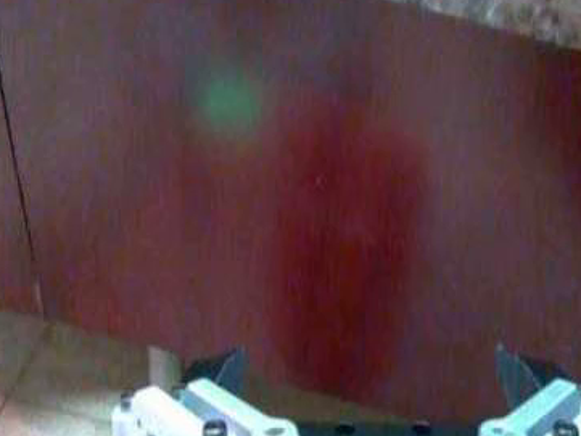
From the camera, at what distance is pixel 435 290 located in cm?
53.7

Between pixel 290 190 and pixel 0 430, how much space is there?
20.81 inches

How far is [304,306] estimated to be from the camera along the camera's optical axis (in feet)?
1.91

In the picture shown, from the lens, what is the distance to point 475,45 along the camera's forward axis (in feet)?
1.35

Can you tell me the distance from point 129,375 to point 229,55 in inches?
20.72

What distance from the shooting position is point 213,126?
1.618ft

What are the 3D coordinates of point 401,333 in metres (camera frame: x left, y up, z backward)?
(-0.124, -0.096, -0.573)

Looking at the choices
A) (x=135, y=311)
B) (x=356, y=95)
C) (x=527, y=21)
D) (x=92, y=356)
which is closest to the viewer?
(x=527, y=21)

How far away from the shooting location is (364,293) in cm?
55.6

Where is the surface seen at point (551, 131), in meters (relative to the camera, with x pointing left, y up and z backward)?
(-0.228, 0.057, -0.434)

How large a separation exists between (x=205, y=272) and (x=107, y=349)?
0.37 metres

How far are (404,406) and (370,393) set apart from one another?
0.142 feet

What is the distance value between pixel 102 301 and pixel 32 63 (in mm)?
225

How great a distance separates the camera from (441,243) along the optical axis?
50.8cm

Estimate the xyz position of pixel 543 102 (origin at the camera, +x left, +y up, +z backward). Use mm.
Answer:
(-216, 74, -423)

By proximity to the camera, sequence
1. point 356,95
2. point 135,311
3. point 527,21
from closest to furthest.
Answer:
point 527,21
point 356,95
point 135,311

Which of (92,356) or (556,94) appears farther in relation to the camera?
(92,356)

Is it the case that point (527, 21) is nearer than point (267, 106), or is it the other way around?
point (527, 21)

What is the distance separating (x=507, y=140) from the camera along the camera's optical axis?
0.45m

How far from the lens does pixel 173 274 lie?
59.1 cm

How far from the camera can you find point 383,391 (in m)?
0.62

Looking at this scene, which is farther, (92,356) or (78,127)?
(92,356)
